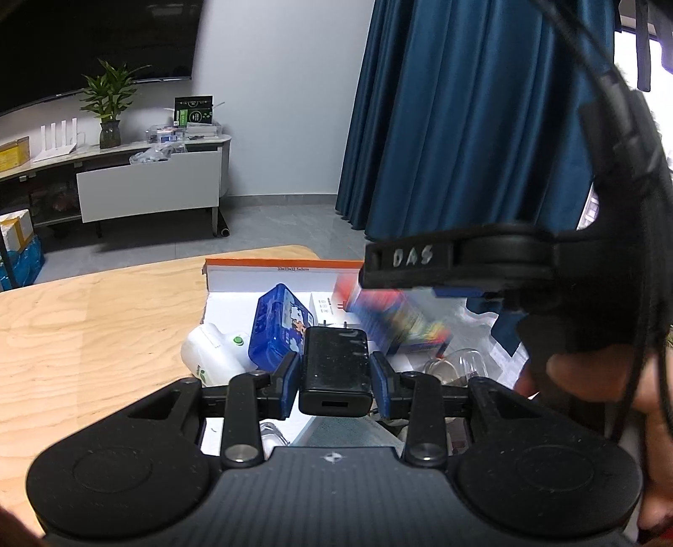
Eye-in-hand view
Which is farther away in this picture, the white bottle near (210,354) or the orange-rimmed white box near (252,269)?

The orange-rimmed white box

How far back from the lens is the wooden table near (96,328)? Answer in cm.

Around 29 cm

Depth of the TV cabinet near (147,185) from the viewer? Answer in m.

Around 1.00 m

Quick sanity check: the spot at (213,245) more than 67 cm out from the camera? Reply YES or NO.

YES

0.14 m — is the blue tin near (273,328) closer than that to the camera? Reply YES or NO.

NO

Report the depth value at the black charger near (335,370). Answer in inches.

Around 5 in

